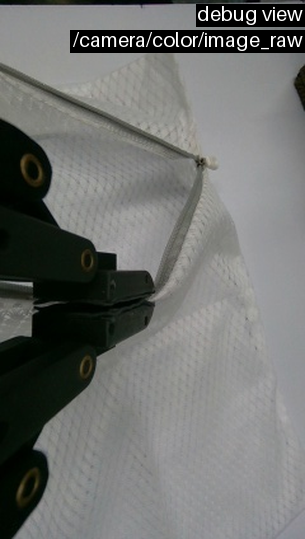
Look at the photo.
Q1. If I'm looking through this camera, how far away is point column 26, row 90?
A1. 17.2 centimeters.

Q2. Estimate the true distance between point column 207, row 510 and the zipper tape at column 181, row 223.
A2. 19.9 centimeters.

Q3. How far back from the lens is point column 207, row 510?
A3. 19.0 centimeters.

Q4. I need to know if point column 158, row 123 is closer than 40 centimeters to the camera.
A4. Yes.

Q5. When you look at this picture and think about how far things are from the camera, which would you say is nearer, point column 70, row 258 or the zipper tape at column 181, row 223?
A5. Point column 70, row 258.

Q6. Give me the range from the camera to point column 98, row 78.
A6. 20.0 centimeters.

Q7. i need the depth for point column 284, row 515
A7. 21.0 centimeters.

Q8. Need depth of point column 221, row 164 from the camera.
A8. 23.5 centimeters.

